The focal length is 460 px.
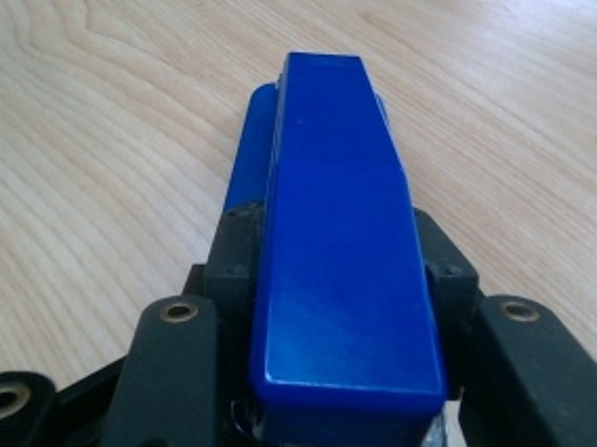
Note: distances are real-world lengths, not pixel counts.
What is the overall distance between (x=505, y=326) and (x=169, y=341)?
0.161 ft

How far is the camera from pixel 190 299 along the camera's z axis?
0.242 ft

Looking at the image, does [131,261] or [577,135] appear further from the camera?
[577,135]

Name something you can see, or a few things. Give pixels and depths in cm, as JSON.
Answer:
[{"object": "stapler", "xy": [345, 250], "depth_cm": 7.6}]

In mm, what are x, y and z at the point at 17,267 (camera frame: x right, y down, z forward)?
(-80, 13, 128)

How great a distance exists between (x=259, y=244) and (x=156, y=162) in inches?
3.30

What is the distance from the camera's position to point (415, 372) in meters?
0.062

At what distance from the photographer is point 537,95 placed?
187mm

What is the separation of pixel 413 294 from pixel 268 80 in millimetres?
137

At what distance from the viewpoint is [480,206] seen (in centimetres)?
15.0

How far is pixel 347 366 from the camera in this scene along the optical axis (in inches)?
2.43

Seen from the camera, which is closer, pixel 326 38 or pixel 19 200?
pixel 19 200

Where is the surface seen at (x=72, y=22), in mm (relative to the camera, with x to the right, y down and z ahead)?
(-104, -93, 205)

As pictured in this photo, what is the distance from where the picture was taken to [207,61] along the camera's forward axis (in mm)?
191

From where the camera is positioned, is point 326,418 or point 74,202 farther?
point 74,202

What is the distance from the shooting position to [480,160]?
0.534ft

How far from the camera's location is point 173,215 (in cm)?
14.2
